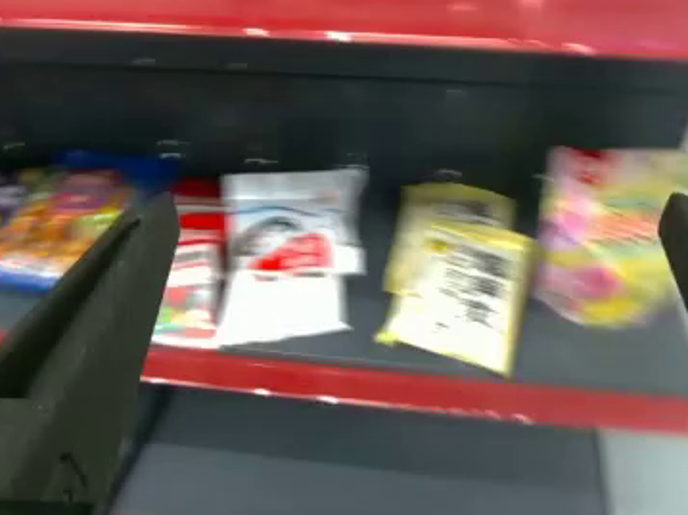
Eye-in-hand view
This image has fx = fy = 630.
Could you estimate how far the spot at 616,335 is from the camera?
~27.4 in
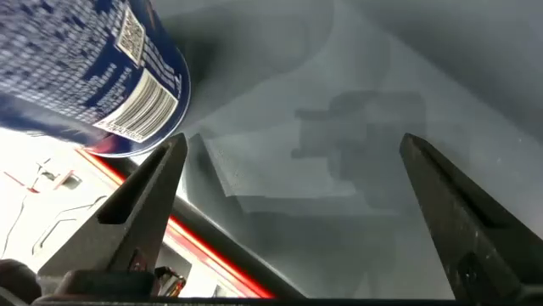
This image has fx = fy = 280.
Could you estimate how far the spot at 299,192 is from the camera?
~5.5 in
